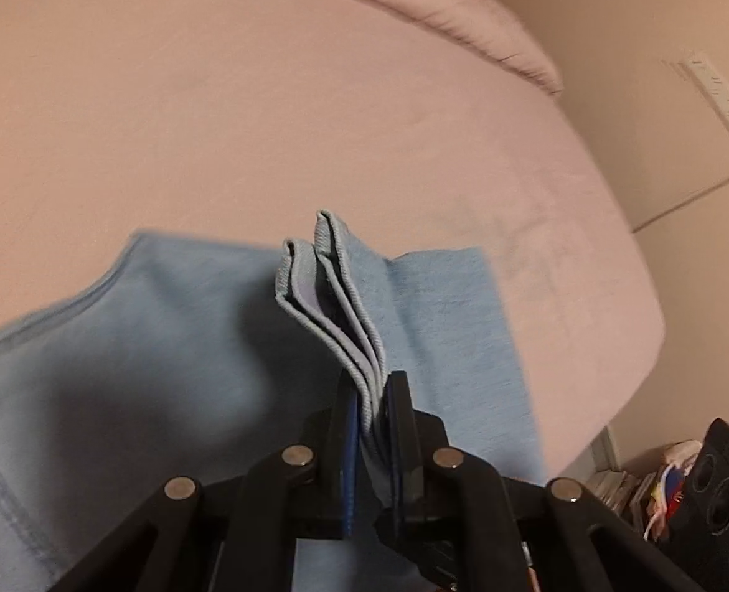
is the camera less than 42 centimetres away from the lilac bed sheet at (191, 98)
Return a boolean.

True

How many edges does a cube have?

A cube has 12 edges.

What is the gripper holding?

folded edges of blue fabric

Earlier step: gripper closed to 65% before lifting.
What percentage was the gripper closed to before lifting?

65%

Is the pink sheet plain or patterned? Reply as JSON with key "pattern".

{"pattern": "plain"}

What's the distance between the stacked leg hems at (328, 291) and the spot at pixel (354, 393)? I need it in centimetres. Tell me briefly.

Looks like 3.4 centimetres.

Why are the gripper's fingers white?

The gripper's fingers are black, not white.

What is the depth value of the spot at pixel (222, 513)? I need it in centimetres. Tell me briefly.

I'd estimate 6.5 centimetres.

